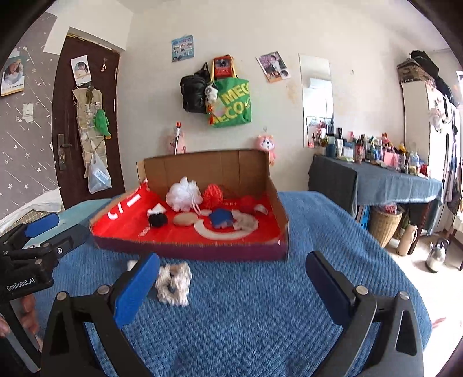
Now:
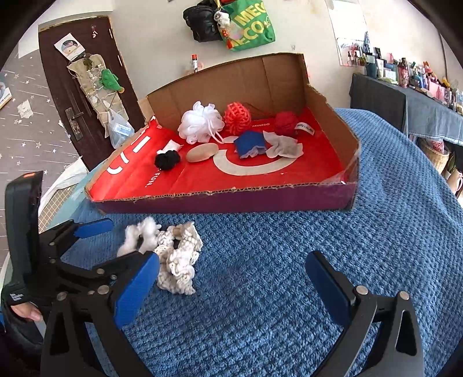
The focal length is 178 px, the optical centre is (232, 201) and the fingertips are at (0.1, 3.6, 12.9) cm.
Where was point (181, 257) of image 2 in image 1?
[181, 280]
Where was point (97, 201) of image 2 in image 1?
[100, 236]
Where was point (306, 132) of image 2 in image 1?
[261, 213]
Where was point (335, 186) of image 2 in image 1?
[275, 245]
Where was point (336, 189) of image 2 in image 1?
[275, 247]
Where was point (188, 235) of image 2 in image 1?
[182, 270]
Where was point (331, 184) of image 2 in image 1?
[272, 244]
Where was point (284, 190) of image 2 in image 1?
[244, 246]
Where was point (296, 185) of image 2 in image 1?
[251, 243]
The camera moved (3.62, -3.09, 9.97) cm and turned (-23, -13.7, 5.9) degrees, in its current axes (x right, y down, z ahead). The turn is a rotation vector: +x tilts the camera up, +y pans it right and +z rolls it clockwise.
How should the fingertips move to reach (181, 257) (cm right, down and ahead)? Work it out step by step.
Same point in image 1: (181, 280)
Lens distortion: too large to triangulate
Depth ~ 13.2 cm
Right of the camera ~ -4.0 cm
Down from the camera ~ 4.4 cm
Offset = (right, down, depth) - fingertips = (-4.0, 4.4, 13.2) - (0.1, 3.6, 12.9) = (-4.1, 0.8, 0.3) cm
Between the fingers? maybe
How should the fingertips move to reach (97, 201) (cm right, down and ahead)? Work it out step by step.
Same point in image 1: (100, 236)
Lens distortion: large, but it has little effect on this depth
With the camera's turn undone = (100, 236) rotated by (23, 13.7, -5.9) degrees = (158, 173)
Shift in x = 158 - 97 = 61 px
Pixels from centre = 158 - 232 = -74 px
Depth = (focal length * move right - pixels from centre * move ahead) / shift = (178 * 3.62 - (-74) * 9.97) / 61 = (644.36 - (-737.78)) / 61 = 1382.14 / 61 = 22.7 cm
Right of the camera ~ -21.7 cm
Down from the camera ~ -0.1 cm
Offset = (right, down, depth) - fingertips = (-21.7, -0.1, 22.7) - (0.1, 3.6, 12.9) = (-21.8, -3.7, 9.8) cm
Between the fingers? no
